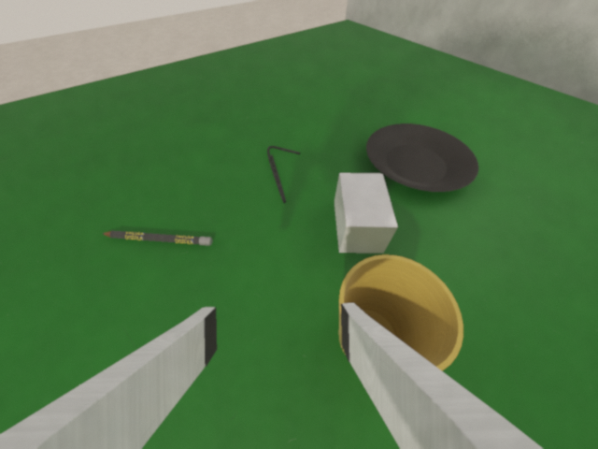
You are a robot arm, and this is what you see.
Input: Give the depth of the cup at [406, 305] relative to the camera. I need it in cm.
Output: It's roughly 21.4 centimeters from the lens.
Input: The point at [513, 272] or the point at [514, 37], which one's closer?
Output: The point at [513, 272].
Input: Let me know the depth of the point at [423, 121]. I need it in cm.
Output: I'd say 47.4 centimeters.
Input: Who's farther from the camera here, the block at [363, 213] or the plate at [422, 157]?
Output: My answer is the plate.
